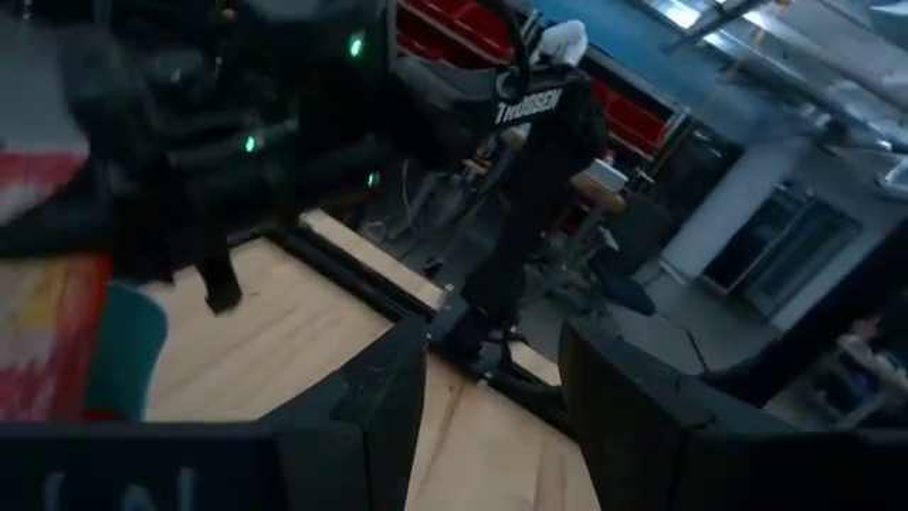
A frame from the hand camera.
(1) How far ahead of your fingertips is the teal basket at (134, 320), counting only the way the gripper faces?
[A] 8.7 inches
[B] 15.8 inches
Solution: A
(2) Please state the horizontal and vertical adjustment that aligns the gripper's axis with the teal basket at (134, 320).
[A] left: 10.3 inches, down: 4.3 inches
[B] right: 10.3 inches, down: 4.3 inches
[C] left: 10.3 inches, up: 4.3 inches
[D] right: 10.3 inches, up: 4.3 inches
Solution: A
